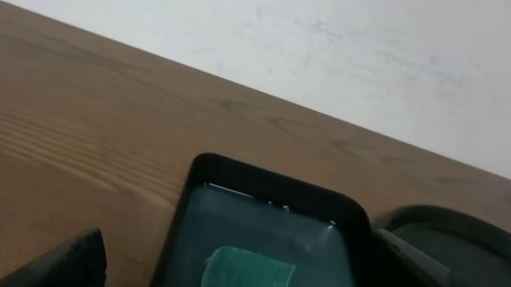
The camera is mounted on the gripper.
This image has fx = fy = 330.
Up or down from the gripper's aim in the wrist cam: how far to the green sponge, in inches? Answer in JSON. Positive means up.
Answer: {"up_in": -5.3}
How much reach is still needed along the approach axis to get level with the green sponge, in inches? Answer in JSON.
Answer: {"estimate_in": 3.8}
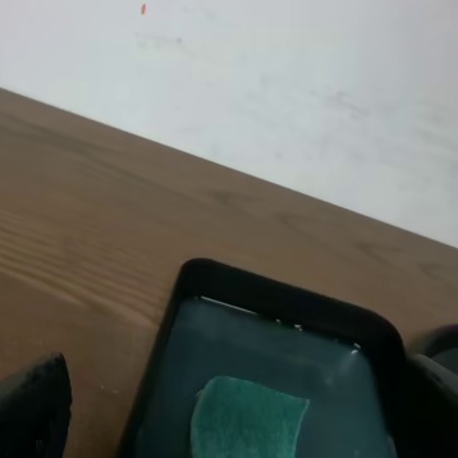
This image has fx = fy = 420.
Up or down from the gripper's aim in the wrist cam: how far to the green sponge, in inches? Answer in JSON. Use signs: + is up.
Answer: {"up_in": -5.3}
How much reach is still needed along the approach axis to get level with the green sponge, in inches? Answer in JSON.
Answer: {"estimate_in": 3.8}
